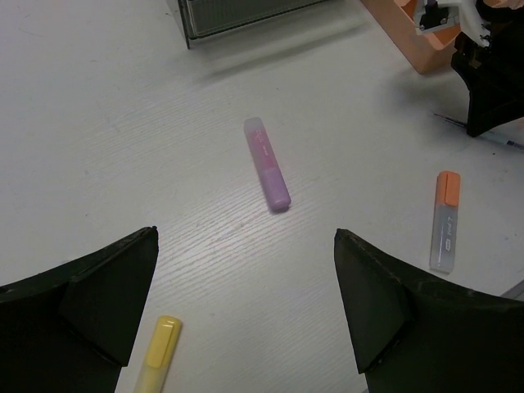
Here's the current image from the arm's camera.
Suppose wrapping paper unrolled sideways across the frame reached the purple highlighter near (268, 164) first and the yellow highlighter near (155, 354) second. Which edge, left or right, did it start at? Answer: Right
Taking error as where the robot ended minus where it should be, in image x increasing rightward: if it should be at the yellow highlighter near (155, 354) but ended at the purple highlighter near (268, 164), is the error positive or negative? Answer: Positive
